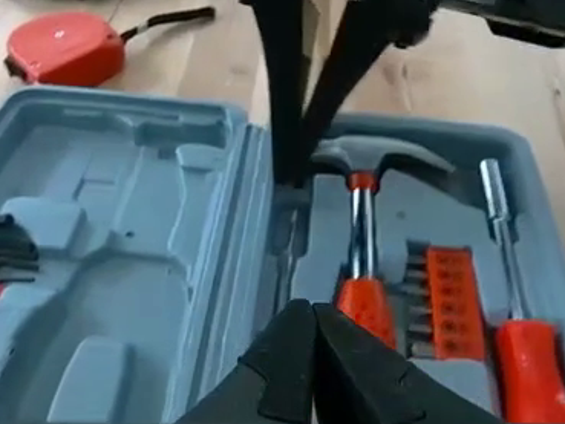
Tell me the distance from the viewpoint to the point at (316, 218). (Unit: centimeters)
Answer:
Roughly 21.1 cm
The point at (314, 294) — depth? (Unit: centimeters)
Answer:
Roughly 18.8 cm
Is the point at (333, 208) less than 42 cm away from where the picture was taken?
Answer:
Yes
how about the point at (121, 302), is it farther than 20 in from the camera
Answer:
No
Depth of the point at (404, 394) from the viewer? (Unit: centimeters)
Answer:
Roughly 6.5 cm
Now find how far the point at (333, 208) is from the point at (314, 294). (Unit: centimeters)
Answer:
Roughly 4.3 cm
